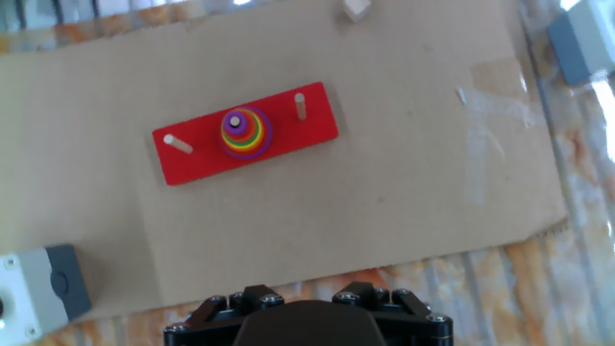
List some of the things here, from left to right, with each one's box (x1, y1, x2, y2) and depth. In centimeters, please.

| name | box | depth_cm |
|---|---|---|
| cardboard sheet | [0, 0, 565, 318] | 44.2 |
| grey and white box | [0, 244, 91, 346] | 36.9 |
| red tower of hanoi toy | [153, 83, 338, 185] | 43.5 |
| grey and white box | [548, 0, 615, 86] | 42.1 |

